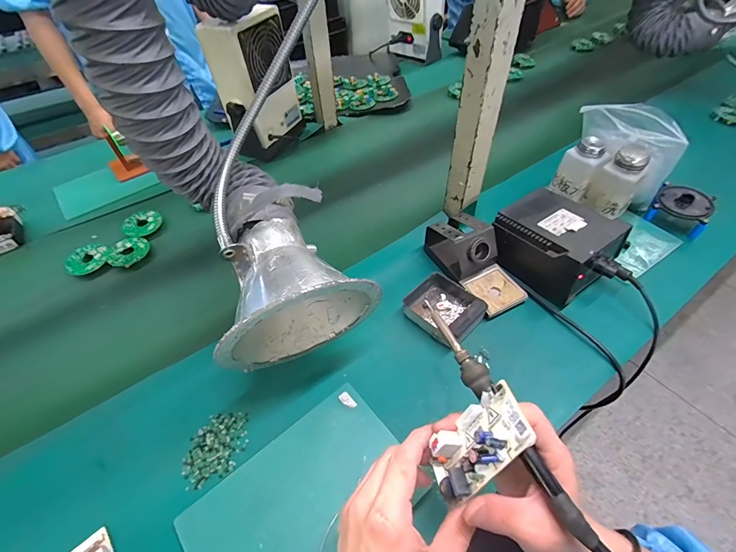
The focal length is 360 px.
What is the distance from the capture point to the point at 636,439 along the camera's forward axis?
102.7 cm

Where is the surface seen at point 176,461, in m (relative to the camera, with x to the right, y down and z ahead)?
(-0.212, 0.205, 0.396)

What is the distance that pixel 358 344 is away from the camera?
1.582 ft

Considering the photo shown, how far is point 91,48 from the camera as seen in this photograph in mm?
291

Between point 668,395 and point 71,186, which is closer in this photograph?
point 71,186

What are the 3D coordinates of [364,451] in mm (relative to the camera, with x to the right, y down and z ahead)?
(-4, 191, 388)

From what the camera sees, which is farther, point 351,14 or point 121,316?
point 351,14

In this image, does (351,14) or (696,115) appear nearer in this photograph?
(696,115)

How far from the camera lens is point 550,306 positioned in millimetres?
501

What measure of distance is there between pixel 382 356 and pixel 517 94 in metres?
0.936

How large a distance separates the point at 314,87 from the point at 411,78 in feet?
1.141

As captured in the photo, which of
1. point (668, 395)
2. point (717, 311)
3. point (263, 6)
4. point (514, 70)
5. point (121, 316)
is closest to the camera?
point (121, 316)

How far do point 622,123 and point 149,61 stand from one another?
0.583 m

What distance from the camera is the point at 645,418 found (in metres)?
1.061

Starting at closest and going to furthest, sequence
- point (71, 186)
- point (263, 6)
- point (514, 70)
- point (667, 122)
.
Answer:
point (667, 122)
point (263, 6)
point (71, 186)
point (514, 70)

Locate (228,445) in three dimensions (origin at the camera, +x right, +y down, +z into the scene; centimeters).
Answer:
(-15.8, 19.1, 40.4)

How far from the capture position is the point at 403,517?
0.741ft

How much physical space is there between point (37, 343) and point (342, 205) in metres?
0.525

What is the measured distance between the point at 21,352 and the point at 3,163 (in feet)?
2.073

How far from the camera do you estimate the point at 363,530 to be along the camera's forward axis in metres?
0.225

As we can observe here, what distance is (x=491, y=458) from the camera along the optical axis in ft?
0.745

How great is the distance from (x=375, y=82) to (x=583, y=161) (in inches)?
25.60

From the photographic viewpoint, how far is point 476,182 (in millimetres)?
552
